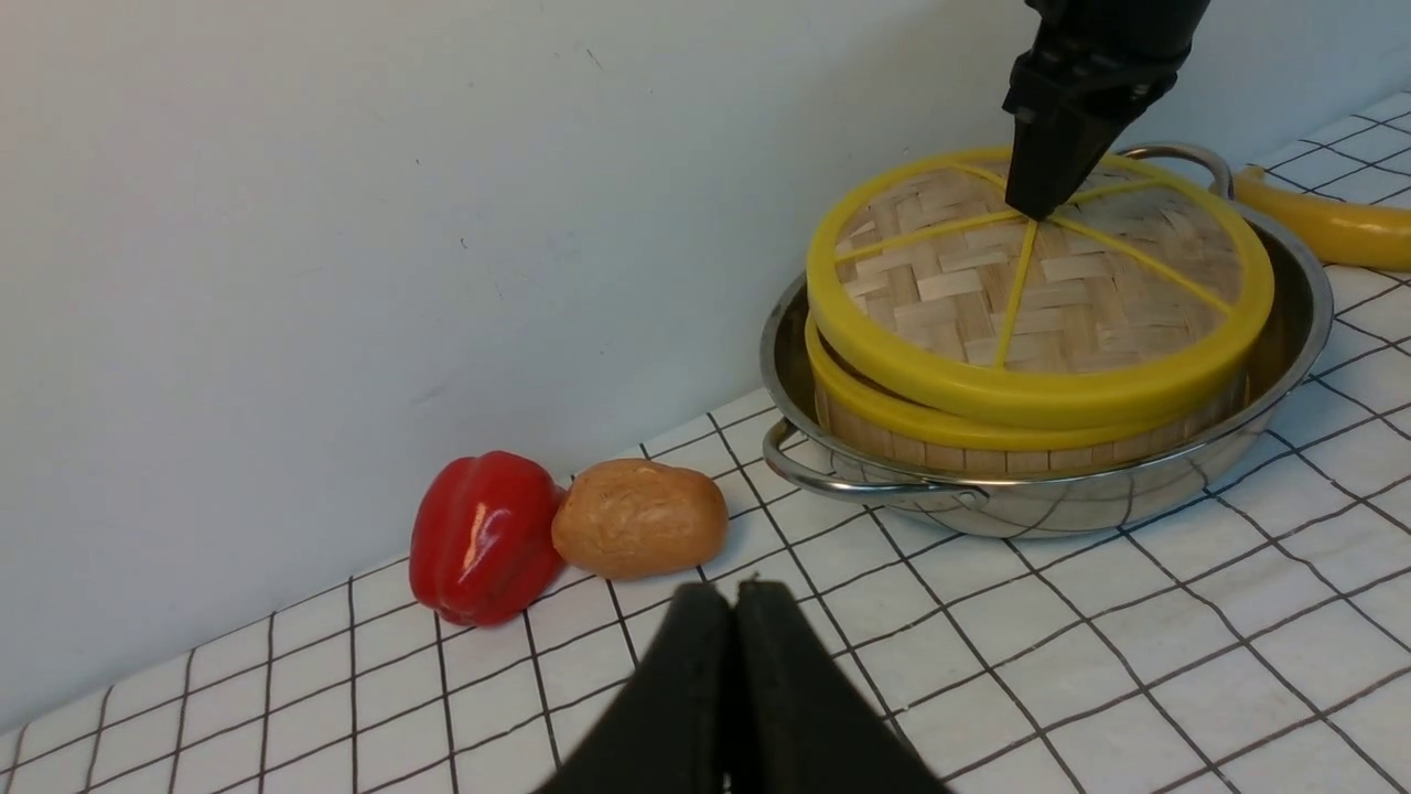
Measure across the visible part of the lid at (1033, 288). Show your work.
Actual span: about 21.4 cm
Endpoints: (808, 275), (1271, 303)
Span in the image = sqrt((1271 - 808)^2 + (303 - 275)^2) = 464 px
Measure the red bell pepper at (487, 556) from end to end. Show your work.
Actual span: about 9.1 cm
Endpoints: (487, 453), (487, 625)
Span in the image = 625 - 453 = 172 px
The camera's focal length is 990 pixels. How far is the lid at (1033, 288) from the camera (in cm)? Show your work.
Depth = focal length * actual span / span in the image = 990 * 21.4 / 464 = 45.7 cm
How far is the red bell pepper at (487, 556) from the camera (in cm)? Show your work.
Depth = focal length * actual span / span in the image = 990 * 9.1 / 172 = 52.4 cm
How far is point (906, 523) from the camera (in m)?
0.514
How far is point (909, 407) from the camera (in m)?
0.468
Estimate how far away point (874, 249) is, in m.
0.529
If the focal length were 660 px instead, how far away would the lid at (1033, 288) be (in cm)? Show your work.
Depth = focal length * actual span / span in the image = 660 * 21.4 / 464 = 30.4 cm
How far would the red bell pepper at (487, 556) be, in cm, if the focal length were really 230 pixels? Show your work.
Depth = focal length * actual span / span in the image = 230 * 9.1 / 172 = 12.2 cm
